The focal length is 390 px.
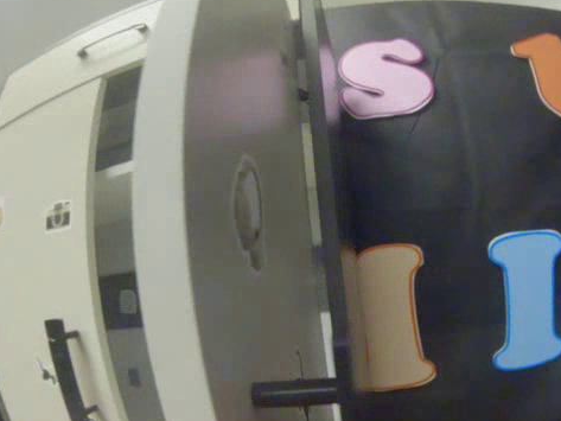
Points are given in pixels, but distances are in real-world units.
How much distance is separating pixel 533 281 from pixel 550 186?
8.32 inches

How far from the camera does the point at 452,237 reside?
2.035 feet

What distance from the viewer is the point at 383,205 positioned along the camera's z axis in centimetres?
65.9

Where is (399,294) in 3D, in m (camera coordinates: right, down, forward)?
(0.205, 0.163, 0.619)

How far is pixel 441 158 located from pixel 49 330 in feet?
2.22

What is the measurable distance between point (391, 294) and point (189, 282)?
59.6 centimetres

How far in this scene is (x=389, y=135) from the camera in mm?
684

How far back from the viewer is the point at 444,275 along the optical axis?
0.61 meters

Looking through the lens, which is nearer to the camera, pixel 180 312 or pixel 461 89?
pixel 180 312

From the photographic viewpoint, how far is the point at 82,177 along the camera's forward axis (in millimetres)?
397

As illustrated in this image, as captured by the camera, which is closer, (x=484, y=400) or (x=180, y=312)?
(x=180, y=312)

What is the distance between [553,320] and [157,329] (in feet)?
2.36

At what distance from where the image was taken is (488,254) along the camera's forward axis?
0.60 meters

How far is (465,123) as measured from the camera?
2.145ft

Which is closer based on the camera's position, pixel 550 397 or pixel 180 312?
pixel 180 312

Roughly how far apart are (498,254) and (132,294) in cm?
69.2

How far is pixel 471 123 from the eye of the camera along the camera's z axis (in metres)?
0.65

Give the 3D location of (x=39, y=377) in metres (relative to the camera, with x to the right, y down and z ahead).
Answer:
(-0.316, 0.200, 0.363)

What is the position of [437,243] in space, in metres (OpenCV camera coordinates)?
(0.273, 0.059, 0.625)

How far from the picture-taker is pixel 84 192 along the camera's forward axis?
1.279ft

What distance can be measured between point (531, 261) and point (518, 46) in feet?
1.78
